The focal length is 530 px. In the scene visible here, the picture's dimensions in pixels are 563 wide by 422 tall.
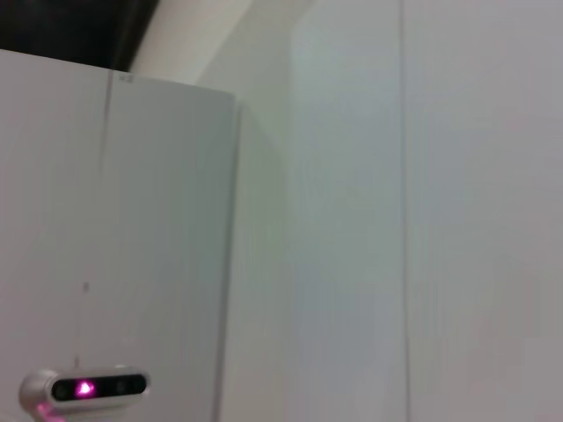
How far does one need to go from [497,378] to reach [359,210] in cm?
36.7

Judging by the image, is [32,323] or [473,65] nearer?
[473,65]

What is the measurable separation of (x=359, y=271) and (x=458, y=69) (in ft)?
1.144

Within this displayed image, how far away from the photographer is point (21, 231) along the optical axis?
1.361 m

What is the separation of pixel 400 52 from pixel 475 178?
0.877 ft

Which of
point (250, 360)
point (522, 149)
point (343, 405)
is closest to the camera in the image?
point (522, 149)

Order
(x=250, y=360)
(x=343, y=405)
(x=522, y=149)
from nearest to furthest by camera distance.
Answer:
(x=522, y=149)
(x=343, y=405)
(x=250, y=360)

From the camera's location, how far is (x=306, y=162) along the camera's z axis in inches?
43.07

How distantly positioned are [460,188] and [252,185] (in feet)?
2.595

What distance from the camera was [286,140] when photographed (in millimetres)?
1205

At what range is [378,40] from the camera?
86.7 cm

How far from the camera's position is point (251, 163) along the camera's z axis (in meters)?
1.415

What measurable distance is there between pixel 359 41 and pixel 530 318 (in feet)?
1.854

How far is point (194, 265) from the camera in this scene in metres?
1.480

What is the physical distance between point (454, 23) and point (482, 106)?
0.446ft

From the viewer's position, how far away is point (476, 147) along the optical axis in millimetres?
644

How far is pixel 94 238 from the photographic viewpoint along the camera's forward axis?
4.632 feet

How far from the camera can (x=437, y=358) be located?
67.5cm

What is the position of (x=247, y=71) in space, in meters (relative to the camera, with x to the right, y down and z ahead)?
(-0.112, -0.399, 1.507)

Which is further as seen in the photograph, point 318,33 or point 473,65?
point 318,33

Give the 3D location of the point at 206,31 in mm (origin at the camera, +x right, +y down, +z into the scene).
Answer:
(-300, -673, 1984)

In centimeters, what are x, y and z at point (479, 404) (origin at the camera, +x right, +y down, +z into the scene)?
(21.7, 21.7, 60.5)

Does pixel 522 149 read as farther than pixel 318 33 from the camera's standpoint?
No
